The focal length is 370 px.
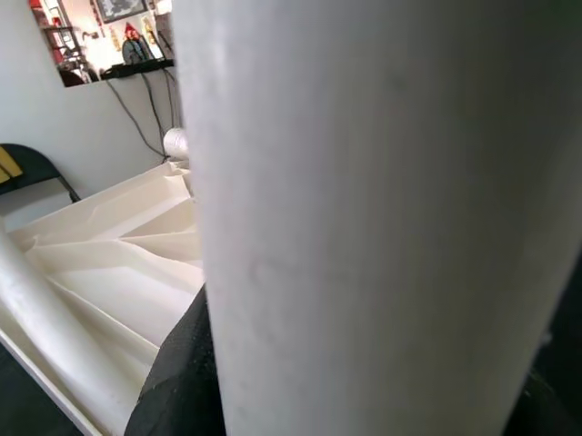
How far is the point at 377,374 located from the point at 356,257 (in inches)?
0.79

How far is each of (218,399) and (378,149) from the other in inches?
2.00

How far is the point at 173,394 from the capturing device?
6.0cm

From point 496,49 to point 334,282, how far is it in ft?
0.108

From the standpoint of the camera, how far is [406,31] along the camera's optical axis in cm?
3.8

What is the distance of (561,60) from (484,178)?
0.014m

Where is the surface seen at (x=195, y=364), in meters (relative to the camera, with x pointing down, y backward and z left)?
(0.026, -0.064, 0.017)

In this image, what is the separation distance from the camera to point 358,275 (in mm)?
49

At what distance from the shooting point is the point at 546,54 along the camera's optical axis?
39mm

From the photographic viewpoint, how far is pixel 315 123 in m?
0.043

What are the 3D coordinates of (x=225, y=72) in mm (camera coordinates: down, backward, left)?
(-18, -46, 8)

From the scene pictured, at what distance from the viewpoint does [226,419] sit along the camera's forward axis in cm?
6.4

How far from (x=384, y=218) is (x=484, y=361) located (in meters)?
0.031

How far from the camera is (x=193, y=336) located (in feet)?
0.220

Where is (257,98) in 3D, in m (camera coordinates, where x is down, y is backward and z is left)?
(-0.014, -0.045, 0.004)

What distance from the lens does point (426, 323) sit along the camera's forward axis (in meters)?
0.052

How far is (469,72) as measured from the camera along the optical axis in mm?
39
